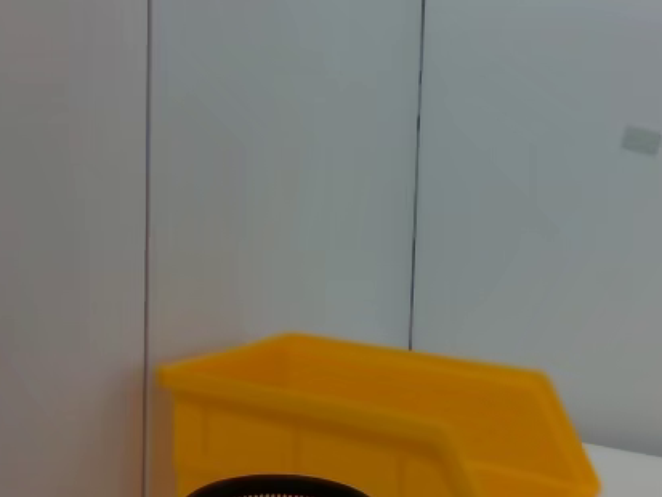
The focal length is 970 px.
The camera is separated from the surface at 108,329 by 555 millimeters.
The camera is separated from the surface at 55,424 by 525 millimeters.
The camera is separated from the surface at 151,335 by 593 millimeters.
